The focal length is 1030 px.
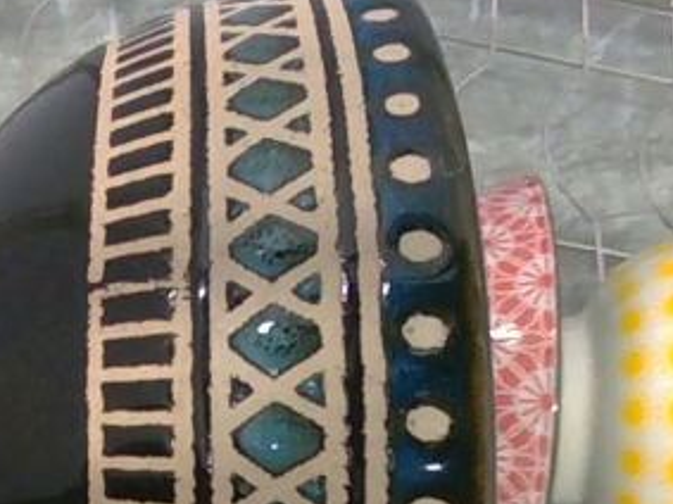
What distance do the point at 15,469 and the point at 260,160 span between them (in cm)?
3.5

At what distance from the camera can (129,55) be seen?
0.344 feet

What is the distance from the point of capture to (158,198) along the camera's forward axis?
0.089 metres

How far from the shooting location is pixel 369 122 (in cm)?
9.0

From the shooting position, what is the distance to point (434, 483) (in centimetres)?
8.1

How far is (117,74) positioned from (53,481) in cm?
4.1

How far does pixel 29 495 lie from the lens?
8.6 centimetres

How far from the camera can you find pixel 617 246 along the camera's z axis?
1.452ft

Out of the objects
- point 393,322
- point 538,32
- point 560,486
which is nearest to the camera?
point 393,322

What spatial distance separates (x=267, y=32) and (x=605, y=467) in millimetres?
202

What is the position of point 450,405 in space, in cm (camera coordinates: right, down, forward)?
(0.9, 1.2, 8.2)

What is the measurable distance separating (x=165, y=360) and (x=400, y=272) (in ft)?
0.067

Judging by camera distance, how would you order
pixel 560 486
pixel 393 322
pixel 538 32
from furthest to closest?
pixel 538 32, pixel 560 486, pixel 393 322

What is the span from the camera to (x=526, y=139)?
45.8 cm

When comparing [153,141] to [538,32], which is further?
[538,32]

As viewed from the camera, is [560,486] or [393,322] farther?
[560,486]

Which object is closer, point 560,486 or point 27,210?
point 27,210

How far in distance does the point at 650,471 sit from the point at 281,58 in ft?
0.653

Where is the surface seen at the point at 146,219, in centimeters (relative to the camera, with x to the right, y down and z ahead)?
(-1.7, -0.3, 8.9)

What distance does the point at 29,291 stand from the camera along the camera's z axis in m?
0.091

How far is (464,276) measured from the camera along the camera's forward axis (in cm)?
8.4

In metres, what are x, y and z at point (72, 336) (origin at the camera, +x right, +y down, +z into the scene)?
(-0.023, 0.007, 0.087)
